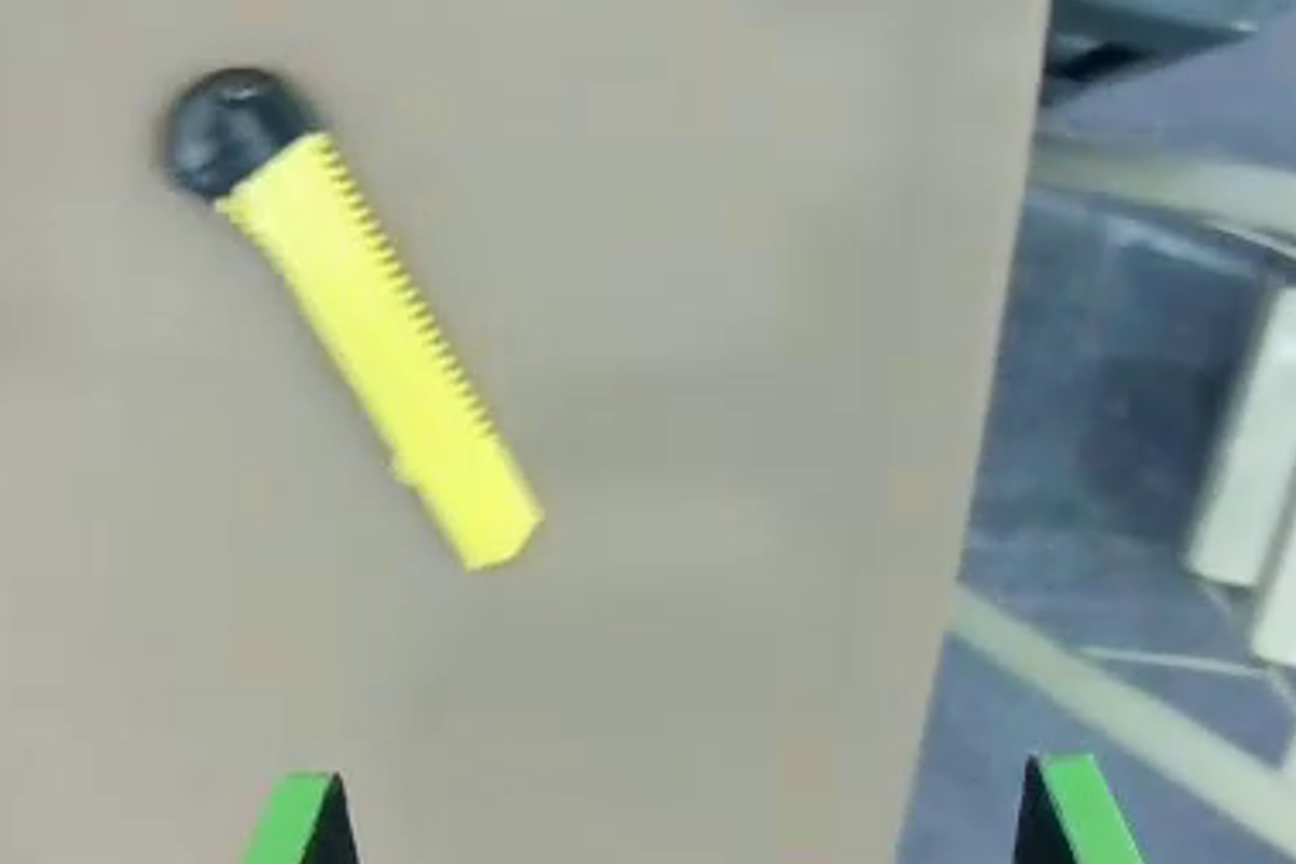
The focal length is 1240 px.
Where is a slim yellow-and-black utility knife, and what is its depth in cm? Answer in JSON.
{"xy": [252, 152], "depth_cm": 29.0}
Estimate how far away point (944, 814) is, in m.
1.429
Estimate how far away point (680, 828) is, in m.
0.368
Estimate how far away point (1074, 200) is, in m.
1.279
